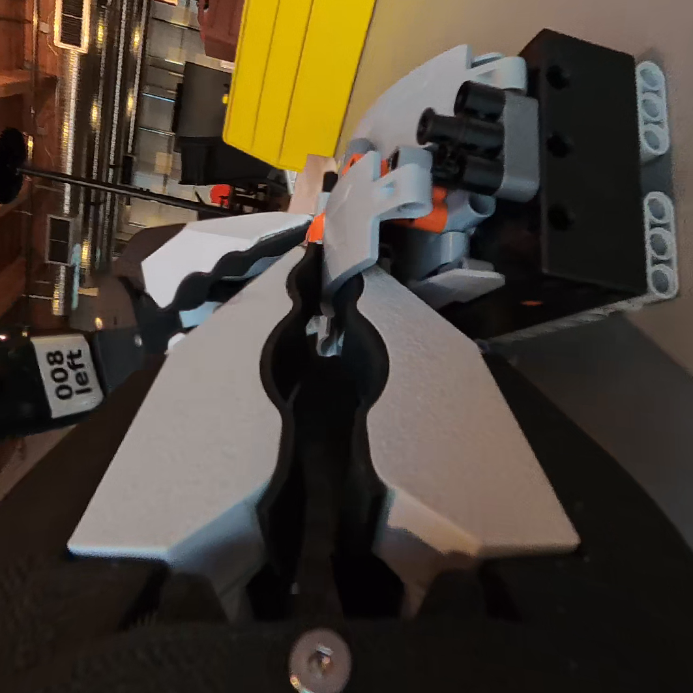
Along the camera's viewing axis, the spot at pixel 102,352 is 10 inches out.
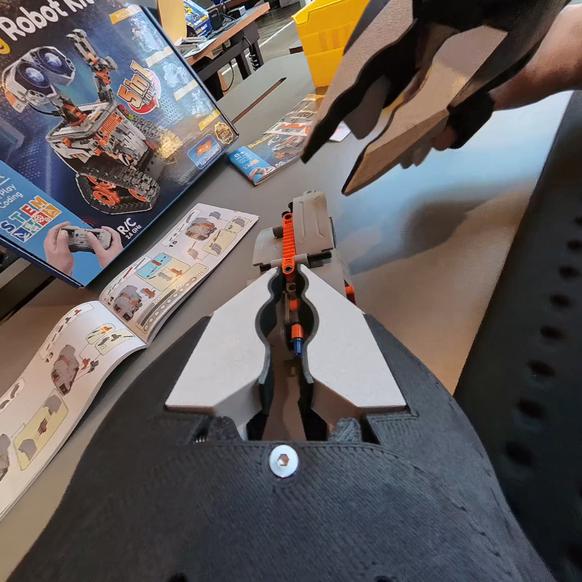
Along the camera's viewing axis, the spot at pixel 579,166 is 7 inches out.
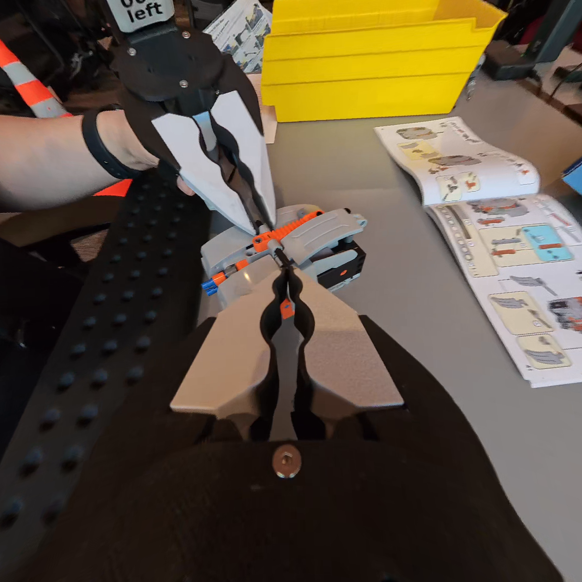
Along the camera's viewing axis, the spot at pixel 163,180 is 11 inches out.
